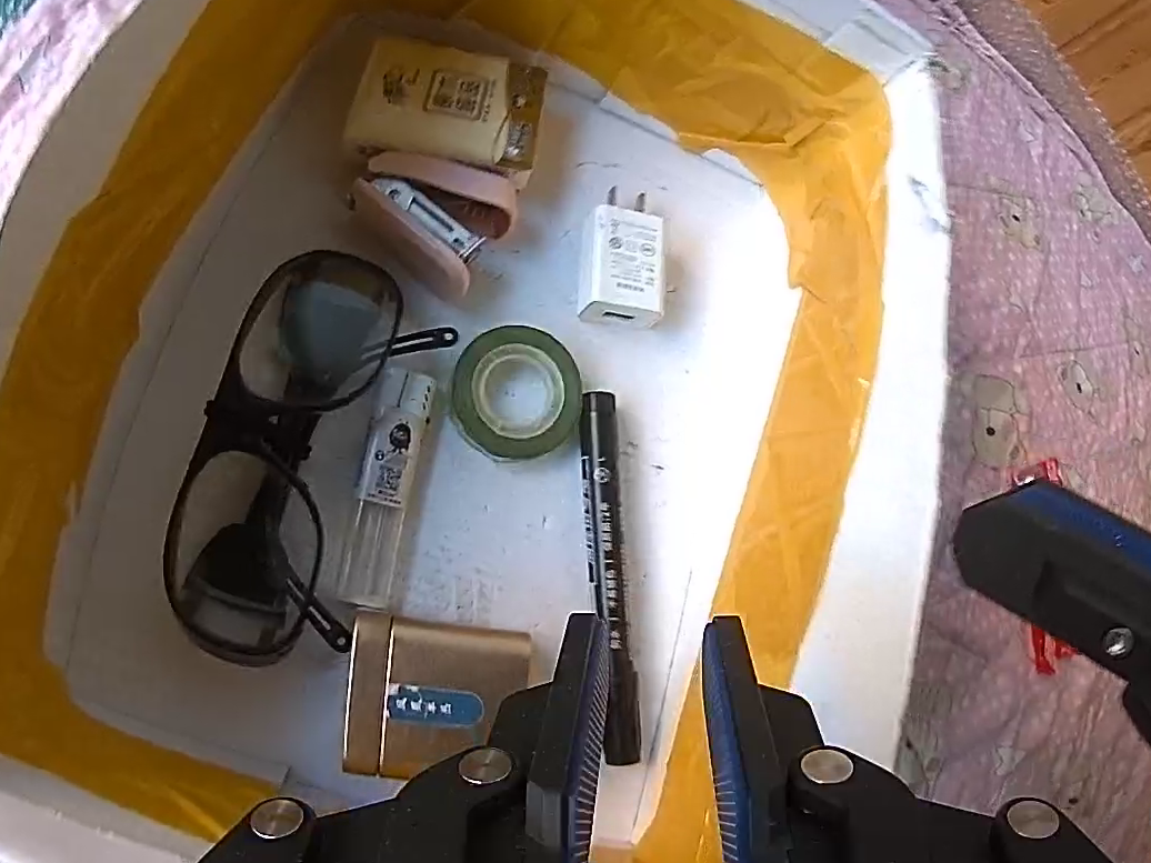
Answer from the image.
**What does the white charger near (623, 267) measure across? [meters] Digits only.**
0.033

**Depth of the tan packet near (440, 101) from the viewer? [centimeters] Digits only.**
23.0

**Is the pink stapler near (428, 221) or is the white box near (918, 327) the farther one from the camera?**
pink stapler

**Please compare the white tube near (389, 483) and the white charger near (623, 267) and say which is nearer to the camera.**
white tube

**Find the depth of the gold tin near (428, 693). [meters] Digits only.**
0.174

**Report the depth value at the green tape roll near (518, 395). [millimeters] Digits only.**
251

